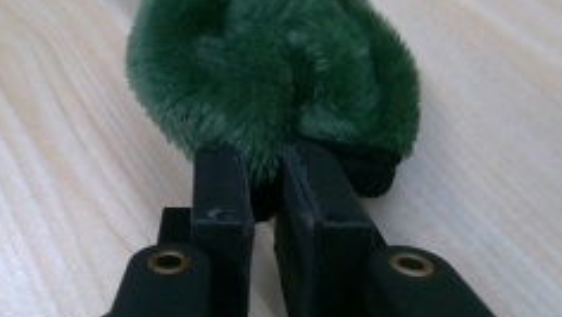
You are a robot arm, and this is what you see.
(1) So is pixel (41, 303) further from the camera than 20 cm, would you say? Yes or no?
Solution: No.
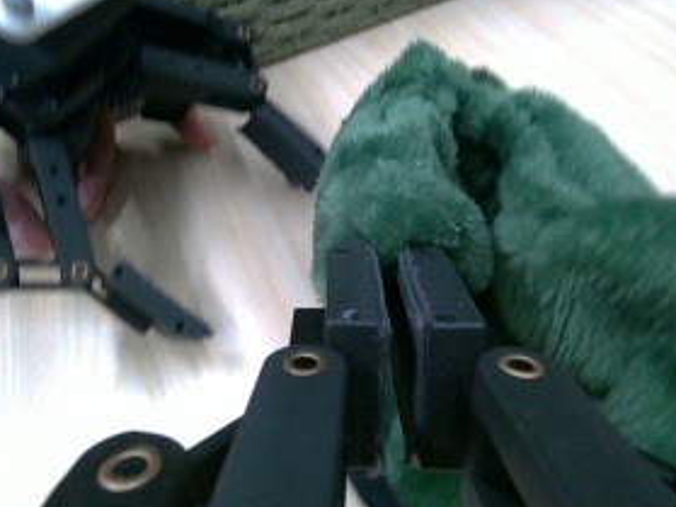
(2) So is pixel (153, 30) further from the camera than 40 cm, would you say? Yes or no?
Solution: No.
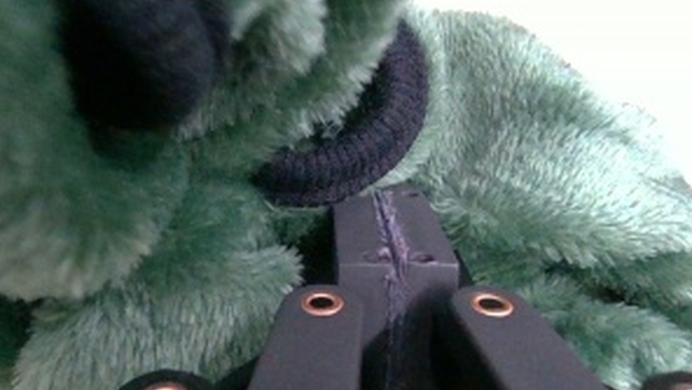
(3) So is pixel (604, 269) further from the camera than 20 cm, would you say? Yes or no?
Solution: No.
